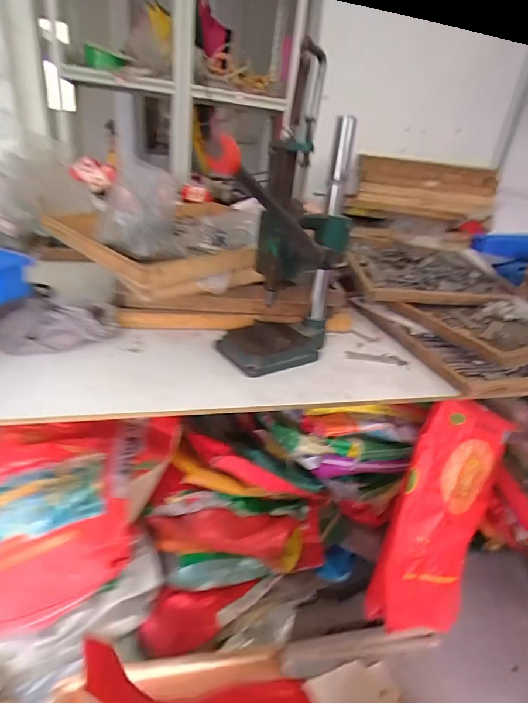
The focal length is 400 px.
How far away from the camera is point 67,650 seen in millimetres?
817

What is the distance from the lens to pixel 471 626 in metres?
1.047

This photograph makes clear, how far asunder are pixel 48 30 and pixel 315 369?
1696 mm

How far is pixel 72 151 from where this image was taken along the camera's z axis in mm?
1385

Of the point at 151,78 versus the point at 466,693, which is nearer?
the point at 466,693

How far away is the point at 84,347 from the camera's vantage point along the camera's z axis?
61.3 cm

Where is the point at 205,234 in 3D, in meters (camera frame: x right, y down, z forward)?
(-0.108, -0.216, 0.743)

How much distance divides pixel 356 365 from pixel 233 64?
4.882 ft

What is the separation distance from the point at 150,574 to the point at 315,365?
2.029 ft

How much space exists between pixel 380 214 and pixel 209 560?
110.2 cm

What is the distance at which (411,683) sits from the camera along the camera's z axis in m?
0.902

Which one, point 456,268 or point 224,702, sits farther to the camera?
point 456,268

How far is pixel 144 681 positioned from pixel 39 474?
422 millimetres

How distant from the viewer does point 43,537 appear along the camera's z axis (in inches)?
24.87

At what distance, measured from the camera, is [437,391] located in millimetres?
609

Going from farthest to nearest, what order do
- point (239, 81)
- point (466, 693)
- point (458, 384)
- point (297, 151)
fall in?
point (239, 81)
point (466, 693)
point (458, 384)
point (297, 151)

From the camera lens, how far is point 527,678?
3.074 feet

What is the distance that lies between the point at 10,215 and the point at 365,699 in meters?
1.410

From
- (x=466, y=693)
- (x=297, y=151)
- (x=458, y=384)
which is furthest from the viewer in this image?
(x=466, y=693)

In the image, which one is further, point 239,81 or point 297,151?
point 239,81

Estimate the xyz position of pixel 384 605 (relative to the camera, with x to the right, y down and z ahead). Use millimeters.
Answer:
(263, 553, 872)

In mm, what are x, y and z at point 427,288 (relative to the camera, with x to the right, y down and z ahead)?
(355, -138, 874)

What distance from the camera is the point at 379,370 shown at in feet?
2.177
